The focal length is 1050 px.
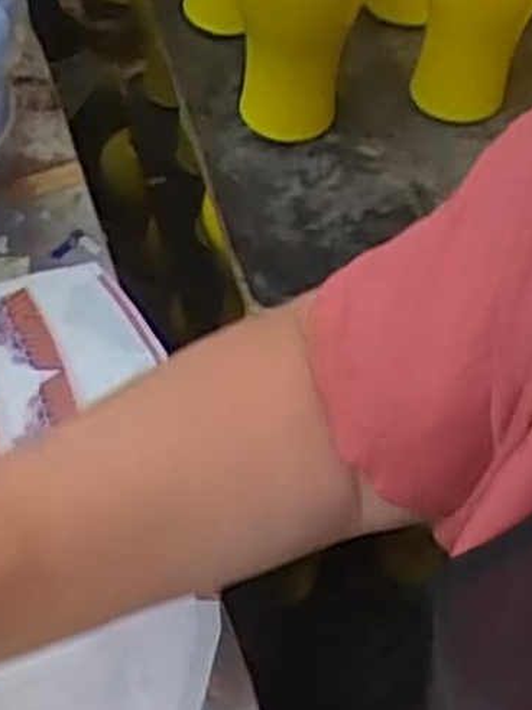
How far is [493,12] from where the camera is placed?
738 mm

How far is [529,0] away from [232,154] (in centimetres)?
22.3

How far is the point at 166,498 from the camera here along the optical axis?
0.356 m

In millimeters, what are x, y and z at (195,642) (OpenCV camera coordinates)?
(-30, 125, 441)

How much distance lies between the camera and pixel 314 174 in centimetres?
77.4

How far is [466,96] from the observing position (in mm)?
798

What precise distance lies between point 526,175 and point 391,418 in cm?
8.8

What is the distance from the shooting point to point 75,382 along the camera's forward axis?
551mm

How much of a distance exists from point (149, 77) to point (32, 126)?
24.56 inches

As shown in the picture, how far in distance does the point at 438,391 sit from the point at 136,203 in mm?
1014

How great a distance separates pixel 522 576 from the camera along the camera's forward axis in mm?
295

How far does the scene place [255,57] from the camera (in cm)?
77.3

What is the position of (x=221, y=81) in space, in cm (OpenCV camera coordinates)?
(-3.5, -20.5, 84.6)

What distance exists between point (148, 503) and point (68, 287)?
0.264m

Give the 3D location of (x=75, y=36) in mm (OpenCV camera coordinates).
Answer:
(-234, -383, 1354)

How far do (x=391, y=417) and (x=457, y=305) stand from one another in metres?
0.046

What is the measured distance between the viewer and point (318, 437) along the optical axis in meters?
0.387

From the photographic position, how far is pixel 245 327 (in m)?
0.400
